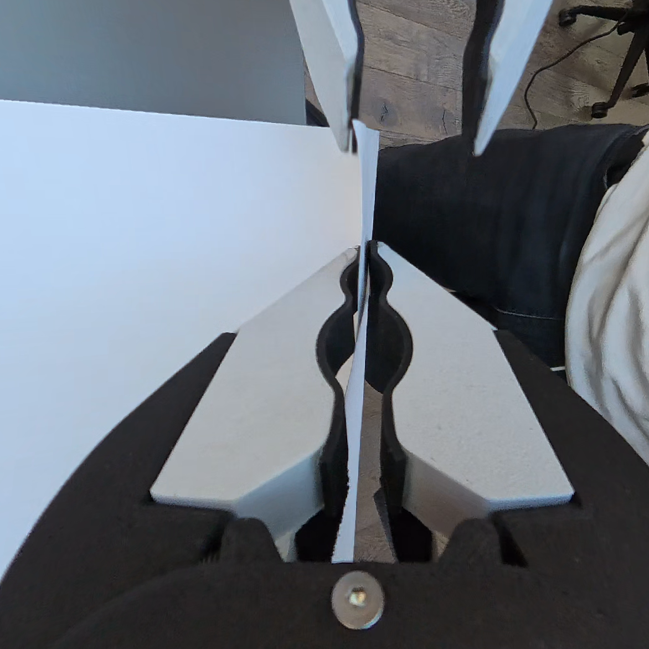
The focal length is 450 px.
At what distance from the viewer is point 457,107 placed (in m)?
1.348

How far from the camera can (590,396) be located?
0.347 metres

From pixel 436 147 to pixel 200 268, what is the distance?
15.27 inches

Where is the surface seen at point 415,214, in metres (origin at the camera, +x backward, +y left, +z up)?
(-0.467, -0.102, 0.123)

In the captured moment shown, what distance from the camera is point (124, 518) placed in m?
0.068

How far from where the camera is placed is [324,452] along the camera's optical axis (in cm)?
7.4

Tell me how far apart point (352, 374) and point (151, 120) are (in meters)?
0.120

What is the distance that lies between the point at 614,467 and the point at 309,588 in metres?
0.048

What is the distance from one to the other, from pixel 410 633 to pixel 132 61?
0.644 feet

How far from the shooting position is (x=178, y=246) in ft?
0.566

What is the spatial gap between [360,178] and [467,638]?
0.123m

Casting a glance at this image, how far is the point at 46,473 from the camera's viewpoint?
0.575 feet

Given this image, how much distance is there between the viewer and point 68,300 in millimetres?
168

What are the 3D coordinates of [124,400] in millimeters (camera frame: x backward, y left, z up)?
(-178, 72, -26)

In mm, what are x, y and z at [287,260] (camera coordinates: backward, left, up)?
(-176, 13, 27)

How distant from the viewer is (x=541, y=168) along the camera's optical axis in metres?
0.377

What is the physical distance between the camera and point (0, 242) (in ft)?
0.525
